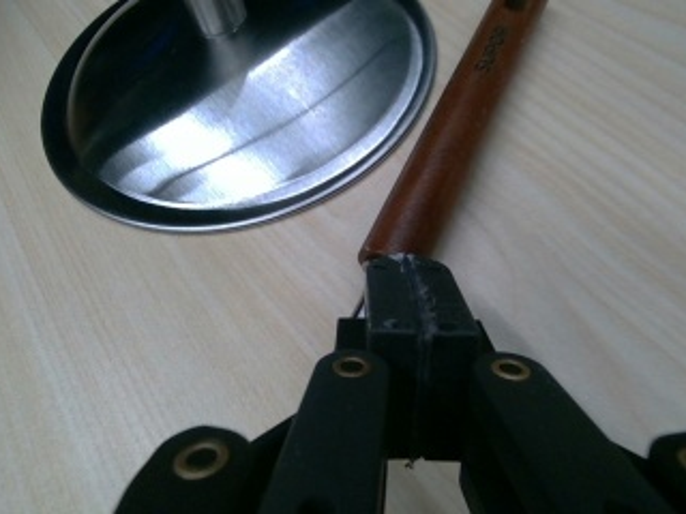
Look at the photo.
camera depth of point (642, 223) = 12 cm
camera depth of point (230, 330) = 13 cm
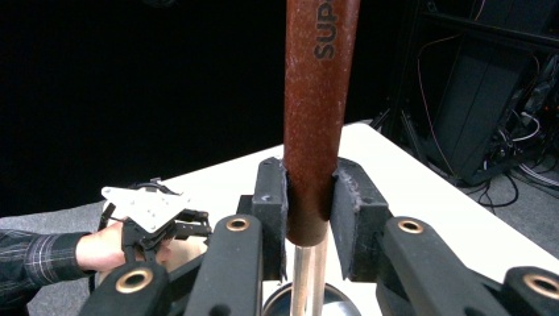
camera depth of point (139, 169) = 113 cm
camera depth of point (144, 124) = 104 cm
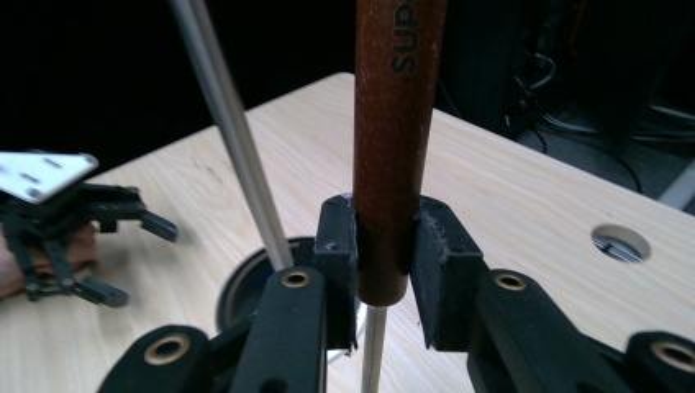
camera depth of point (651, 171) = 134 cm
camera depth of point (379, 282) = 10 cm
